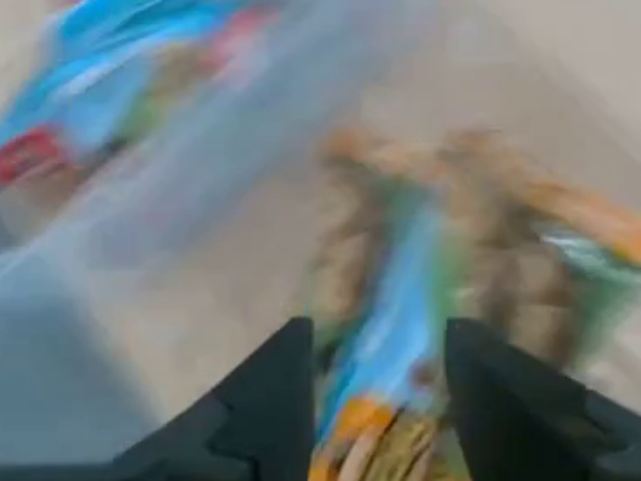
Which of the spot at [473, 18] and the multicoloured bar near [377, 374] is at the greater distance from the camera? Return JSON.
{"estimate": "spot at [473, 18]"}
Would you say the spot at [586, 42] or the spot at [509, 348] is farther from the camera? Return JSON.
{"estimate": "spot at [586, 42]"}
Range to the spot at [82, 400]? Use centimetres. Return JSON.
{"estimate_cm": 20.1}
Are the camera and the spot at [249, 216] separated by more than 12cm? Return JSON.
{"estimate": true}
